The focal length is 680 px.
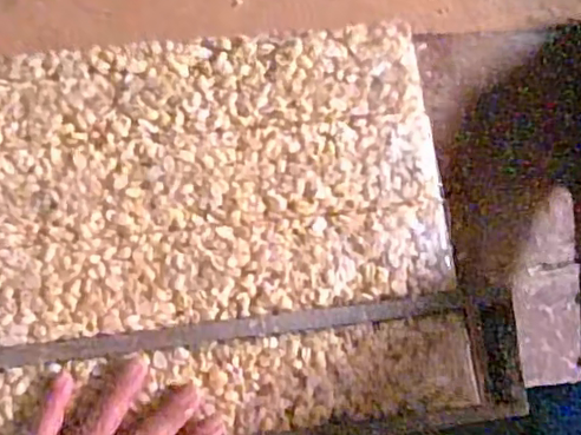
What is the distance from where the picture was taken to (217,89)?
458mm

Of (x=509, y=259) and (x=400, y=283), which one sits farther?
(x=509, y=259)

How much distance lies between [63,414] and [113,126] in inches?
7.36

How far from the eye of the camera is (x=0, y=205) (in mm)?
439

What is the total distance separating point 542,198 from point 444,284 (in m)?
0.112

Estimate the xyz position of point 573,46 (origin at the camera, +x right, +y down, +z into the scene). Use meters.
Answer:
(0.209, -0.126, 0.513)

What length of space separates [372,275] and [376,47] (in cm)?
15.7

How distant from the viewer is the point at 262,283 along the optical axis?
0.449 meters

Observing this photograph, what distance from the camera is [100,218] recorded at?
0.444 metres

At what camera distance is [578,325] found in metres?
0.501

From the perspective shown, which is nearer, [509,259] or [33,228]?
[33,228]

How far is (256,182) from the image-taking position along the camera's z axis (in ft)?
1.499

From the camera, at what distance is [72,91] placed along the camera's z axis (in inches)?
17.72

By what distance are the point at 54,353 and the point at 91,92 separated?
0.172 m

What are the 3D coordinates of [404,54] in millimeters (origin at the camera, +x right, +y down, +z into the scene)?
(79, -113, 479)

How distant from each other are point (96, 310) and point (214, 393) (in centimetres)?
9.3

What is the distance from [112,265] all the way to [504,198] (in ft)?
0.932

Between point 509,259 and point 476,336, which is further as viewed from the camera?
point 509,259

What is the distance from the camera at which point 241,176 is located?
455 millimetres

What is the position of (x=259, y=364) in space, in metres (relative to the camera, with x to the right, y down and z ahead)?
(-0.021, 0.096, 0.442)

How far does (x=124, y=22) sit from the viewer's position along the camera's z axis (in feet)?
1.666
